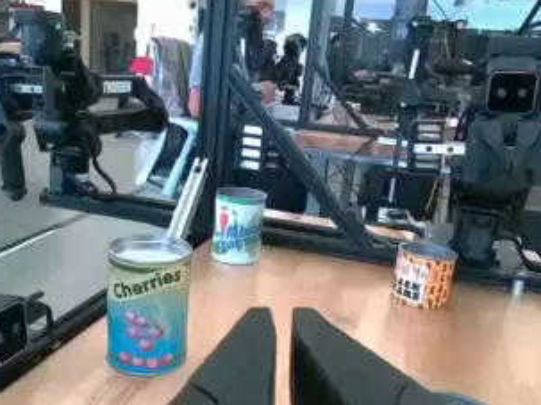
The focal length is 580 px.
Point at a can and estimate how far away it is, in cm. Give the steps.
Location: (150, 259)
Endpoints: (145, 376), (151, 236)
Span in pixels = sqrt((151 - 145)^2 + (376 - 236)^2) = 140 px
True span ≈ 11.3 cm
Distance = focal length * true span / span in pixels = 580 * 11.3 / 140 = 46.8 cm
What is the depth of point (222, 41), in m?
0.776
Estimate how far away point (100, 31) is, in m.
4.274
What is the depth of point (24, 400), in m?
0.425
